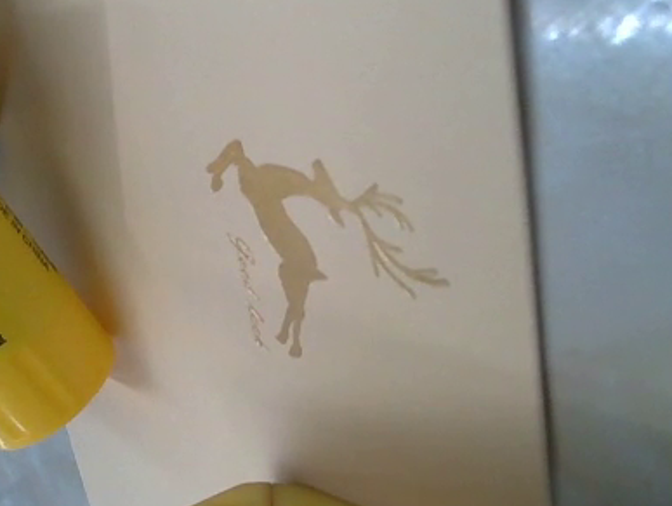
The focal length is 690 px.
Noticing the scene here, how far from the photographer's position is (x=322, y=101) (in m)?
0.063

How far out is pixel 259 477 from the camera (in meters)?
0.093

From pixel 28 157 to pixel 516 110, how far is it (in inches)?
3.50

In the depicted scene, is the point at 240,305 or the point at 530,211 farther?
the point at 240,305

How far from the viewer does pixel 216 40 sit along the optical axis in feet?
0.230

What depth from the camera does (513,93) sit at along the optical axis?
51 millimetres

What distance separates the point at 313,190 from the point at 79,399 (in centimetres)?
5.3

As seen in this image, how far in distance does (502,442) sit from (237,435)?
4.3 centimetres

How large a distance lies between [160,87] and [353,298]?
34 millimetres

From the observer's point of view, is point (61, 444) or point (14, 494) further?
point (14, 494)

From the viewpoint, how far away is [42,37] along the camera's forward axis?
95 millimetres

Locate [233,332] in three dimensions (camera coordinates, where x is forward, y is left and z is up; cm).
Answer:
(8.6, 1.3, -1.0)

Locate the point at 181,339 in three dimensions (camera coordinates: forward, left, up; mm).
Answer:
(96, 22, -12)

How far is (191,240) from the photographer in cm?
8.5

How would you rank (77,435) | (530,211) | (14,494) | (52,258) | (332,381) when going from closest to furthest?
(530,211), (332,381), (52,258), (77,435), (14,494)

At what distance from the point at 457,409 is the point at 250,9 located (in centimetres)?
4.3

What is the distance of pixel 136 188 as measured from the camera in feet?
0.296

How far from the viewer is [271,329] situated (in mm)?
80

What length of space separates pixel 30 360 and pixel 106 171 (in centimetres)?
2.9

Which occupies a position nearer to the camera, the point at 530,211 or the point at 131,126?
the point at 530,211

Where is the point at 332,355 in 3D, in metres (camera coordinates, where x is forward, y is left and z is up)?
(0.074, 0.001, -0.011)

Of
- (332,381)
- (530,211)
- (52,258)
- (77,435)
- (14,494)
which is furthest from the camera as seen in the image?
(14,494)

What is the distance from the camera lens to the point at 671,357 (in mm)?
50
